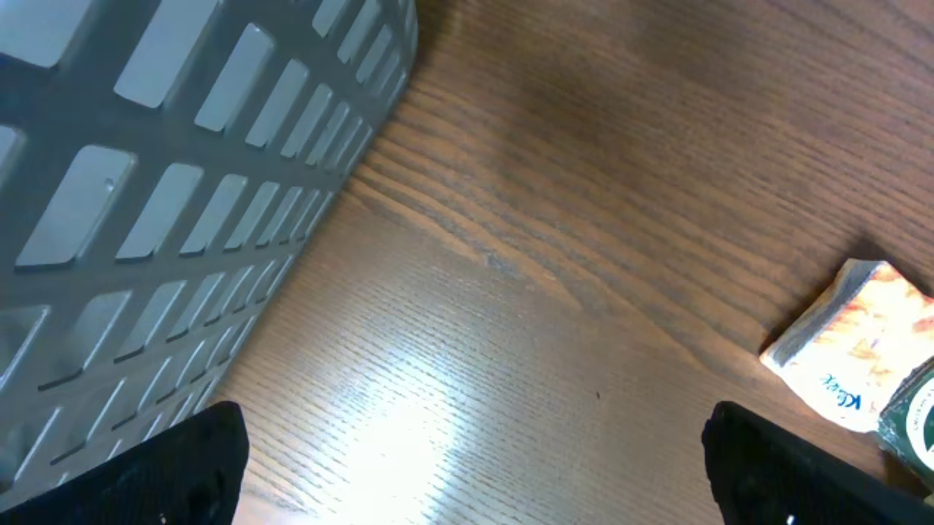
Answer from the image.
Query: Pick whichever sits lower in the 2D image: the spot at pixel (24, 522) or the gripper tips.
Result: the spot at pixel (24, 522)
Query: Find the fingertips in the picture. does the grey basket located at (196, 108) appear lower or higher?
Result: higher
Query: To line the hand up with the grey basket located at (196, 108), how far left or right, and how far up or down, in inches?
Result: 2.3 left, 2.3 up
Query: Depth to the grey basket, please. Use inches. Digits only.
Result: 4.0
